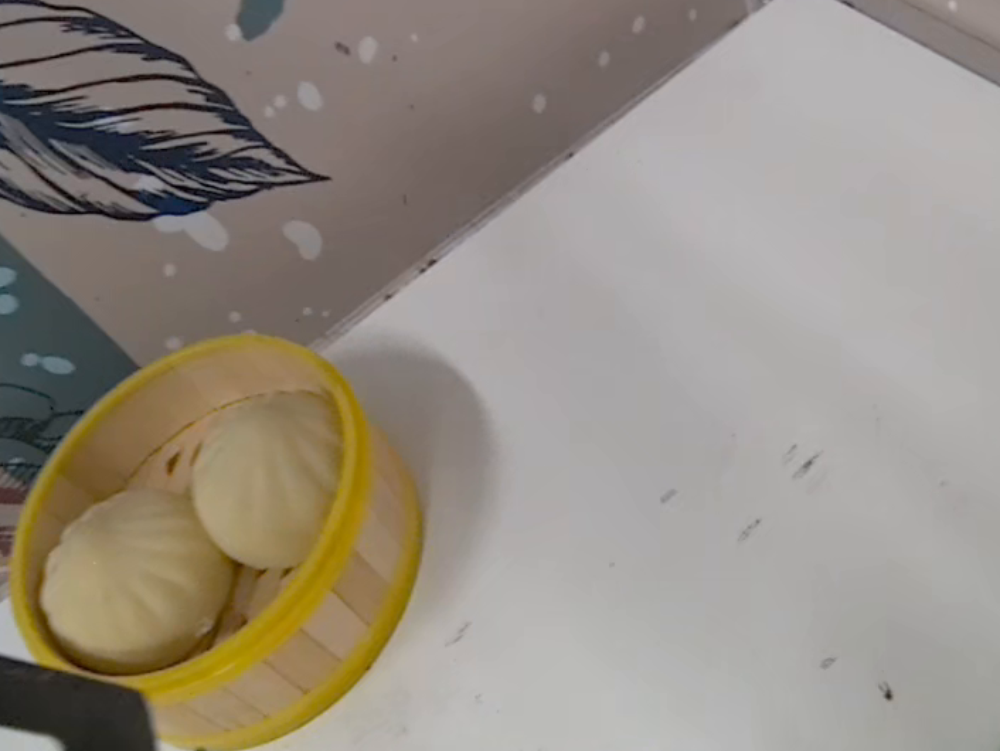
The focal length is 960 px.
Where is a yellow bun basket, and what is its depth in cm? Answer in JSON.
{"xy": [308, 621], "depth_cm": 37.6}
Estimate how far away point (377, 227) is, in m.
0.566
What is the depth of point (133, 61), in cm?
43.9
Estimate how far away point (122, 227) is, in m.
0.478
